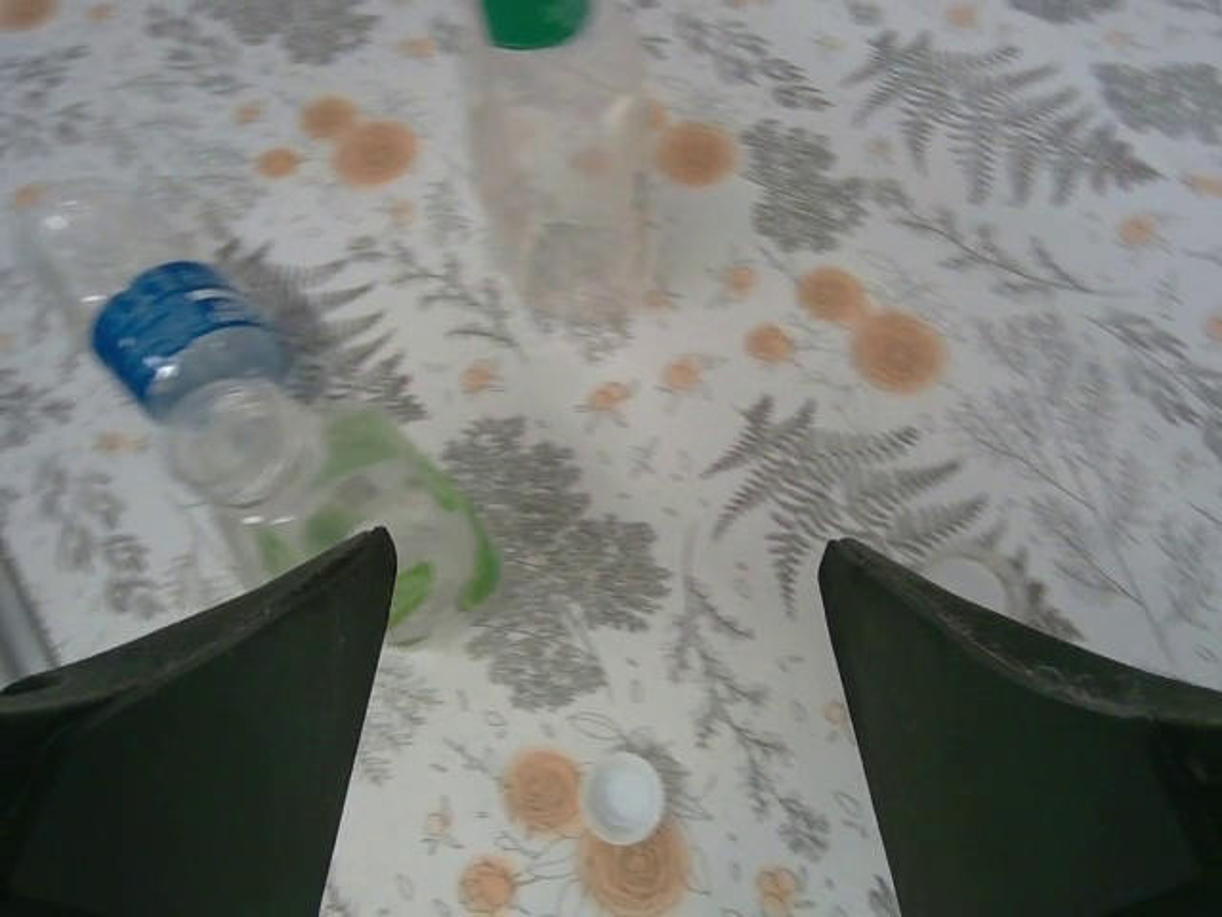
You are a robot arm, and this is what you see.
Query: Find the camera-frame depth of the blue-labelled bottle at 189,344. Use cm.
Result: About 30.2 cm.
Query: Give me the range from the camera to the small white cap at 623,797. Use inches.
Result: About 11.0 in.
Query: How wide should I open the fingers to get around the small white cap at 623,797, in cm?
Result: About 3.1 cm.
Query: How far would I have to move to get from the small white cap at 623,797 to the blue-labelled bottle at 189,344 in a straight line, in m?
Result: About 0.247 m.
